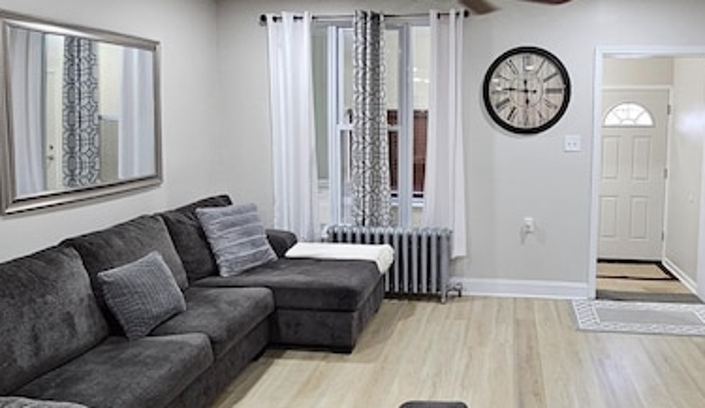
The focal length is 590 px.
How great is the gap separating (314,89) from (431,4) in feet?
4.00

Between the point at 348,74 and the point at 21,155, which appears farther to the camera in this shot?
the point at 348,74

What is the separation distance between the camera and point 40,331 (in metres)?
2.77

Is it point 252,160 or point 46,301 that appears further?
point 252,160

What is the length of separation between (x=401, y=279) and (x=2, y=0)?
3.20m

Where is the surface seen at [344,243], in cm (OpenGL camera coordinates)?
(-4, -32, -487)

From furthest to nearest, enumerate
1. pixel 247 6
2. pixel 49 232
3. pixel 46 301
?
1. pixel 247 6
2. pixel 49 232
3. pixel 46 301

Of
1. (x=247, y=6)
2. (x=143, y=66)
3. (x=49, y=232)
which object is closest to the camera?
(x=49, y=232)

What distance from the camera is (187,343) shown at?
117 inches

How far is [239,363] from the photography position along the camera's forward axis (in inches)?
138

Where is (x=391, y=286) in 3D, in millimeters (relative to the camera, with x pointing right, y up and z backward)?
(344, -682, -4896)

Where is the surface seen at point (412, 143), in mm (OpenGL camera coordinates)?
(520, 510, -4908)

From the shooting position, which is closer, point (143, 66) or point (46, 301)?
point (46, 301)

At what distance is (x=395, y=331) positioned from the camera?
13.8 ft

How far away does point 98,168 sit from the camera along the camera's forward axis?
387cm

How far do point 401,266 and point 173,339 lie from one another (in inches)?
87.3

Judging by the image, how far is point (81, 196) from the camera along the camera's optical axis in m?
3.74

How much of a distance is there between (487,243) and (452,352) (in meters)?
1.32

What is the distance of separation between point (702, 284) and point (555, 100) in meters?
1.97

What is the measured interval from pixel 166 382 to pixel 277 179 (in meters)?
2.64

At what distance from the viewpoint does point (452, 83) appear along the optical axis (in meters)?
4.63

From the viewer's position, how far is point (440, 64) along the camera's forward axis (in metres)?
4.64

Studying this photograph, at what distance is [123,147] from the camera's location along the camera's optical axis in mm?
4086
